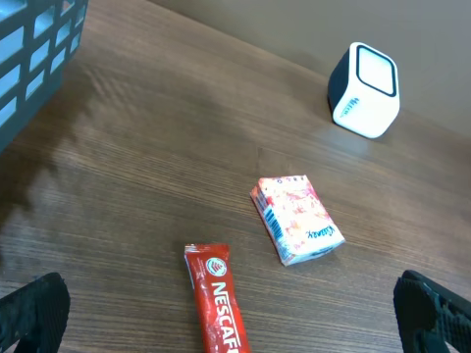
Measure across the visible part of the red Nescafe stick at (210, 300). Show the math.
Real size ≈ 2.5 cm
Edge pixels: (196, 303), (234, 295)
Apparent size = sqrt((234 - 196)^2 + (303 - 295)^2) = 39 px
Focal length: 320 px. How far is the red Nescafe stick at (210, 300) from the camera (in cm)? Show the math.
Depth = focal length * real size / apparent size = 320 * 2.5 / 39 = 20.5 cm
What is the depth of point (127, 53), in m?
0.38
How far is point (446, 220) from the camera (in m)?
0.41
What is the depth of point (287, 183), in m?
0.28
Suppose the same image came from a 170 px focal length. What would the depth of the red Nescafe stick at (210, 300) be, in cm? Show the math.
Depth = focal length * real size / apparent size = 170 * 2.5 / 39 = 10.9 cm
